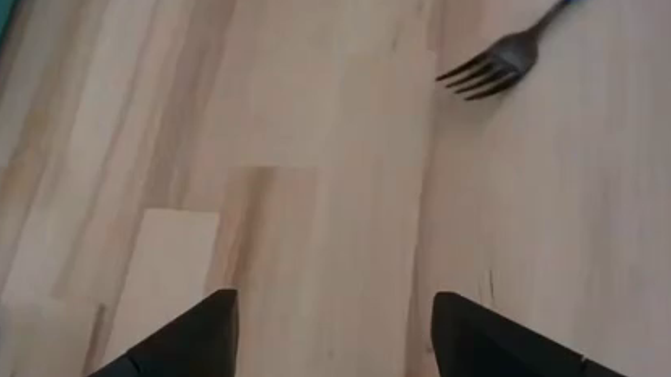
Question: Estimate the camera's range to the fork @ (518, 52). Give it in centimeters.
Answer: 24.9 centimeters or so.

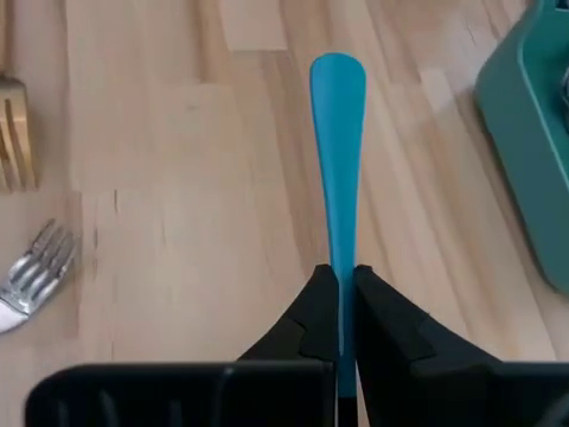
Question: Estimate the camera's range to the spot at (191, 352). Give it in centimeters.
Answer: 18.6 centimeters or so.

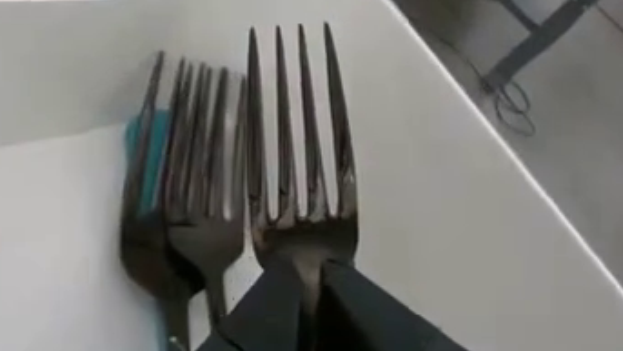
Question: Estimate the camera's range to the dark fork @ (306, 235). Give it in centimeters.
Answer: 11.5 centimeters or so.

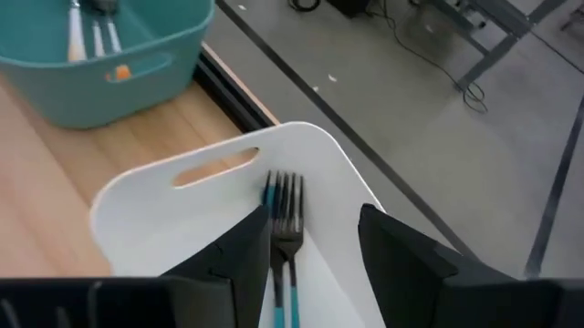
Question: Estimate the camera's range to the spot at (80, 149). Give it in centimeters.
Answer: 21.3 centimeters or so.

